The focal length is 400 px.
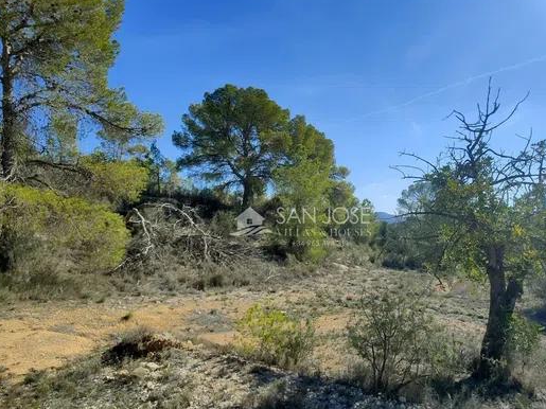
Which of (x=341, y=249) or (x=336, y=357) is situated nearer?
(x=336, y=357)

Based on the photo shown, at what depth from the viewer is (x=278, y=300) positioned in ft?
39.1

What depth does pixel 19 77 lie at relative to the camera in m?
9.54

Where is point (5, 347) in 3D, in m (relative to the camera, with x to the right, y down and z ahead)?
(-4.14, 2.21, 6.36)

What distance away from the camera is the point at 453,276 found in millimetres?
7419

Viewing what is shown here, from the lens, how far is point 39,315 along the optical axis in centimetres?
844

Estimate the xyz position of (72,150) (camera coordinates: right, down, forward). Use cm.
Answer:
(-507, -136, 1036)

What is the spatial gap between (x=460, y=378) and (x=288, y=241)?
12947 mm

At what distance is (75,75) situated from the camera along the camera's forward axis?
9.65 m

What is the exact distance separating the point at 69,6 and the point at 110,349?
293 inches

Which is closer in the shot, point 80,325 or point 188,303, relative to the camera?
point 80,325

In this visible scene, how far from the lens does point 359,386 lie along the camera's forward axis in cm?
505

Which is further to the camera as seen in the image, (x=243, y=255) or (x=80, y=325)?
(x=243, y=255)

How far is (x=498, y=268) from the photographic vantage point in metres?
6.39

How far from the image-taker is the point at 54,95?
31.5 ft

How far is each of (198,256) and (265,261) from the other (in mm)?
3371

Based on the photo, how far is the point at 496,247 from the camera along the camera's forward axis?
6.18m

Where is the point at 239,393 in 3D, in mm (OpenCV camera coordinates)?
(-388, 2179, 4594)

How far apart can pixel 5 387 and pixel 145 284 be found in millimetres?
7369

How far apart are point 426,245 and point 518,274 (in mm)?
1505

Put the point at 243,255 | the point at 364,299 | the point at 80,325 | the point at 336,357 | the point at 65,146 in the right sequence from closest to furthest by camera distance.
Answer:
the point at 364,299
the point at 336,357
the point at 80,325
the point at 65,146
the point at 243,255

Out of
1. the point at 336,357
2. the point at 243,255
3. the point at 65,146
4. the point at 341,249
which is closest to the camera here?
the point at 336,357

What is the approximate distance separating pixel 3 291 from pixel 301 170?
12.7 m
